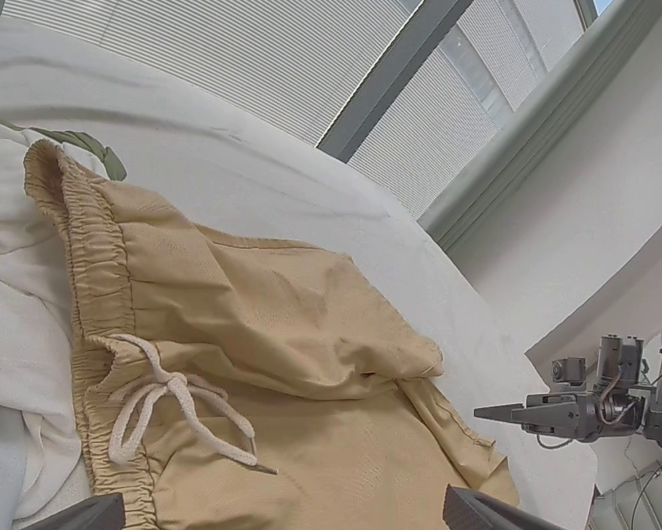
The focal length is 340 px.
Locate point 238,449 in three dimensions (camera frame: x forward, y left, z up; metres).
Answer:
(0.188, 0.056, -0.114)

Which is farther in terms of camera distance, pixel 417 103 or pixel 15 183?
pixel 417 103

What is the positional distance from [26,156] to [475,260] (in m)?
2.187

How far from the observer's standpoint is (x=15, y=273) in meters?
0.141

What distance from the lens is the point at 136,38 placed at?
0.904 m

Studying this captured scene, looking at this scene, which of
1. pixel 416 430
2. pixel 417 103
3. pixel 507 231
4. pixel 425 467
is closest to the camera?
pixel 425 467

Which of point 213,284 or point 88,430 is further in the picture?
point 213,284

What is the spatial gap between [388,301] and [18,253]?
0.498 m

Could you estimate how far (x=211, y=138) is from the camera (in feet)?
2.029

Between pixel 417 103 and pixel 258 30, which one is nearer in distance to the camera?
pixel 258 30

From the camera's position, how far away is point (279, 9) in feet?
3.554

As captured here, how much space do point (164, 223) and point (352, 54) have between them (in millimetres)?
1413

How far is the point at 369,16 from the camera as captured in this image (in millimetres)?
1242

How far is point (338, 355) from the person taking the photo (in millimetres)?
285

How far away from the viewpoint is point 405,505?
9.80 inches

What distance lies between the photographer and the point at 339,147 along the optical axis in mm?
1497

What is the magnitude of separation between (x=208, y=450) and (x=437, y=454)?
0.265m

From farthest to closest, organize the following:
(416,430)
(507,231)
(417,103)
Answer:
(507,231)
(417,103)
(416,430)

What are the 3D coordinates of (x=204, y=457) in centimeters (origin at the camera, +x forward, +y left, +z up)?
(17.2, 7.3, -11.2)

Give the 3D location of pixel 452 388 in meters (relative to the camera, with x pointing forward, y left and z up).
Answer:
(0.475, -0.183, -0.174)

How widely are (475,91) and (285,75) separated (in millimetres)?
926

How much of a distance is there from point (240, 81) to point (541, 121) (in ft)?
5.127

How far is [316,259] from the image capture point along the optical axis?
485 millimetres
